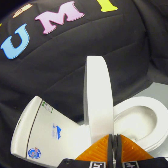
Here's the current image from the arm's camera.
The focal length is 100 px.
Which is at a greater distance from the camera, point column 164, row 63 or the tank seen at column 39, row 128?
point column 164, row 63

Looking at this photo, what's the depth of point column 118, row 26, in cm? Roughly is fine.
around 67 centimetres

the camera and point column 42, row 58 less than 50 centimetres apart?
no

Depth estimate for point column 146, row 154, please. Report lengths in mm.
around 60 millimetres

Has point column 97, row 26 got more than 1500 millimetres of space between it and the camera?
no

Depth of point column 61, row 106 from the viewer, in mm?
around 916 millimetres

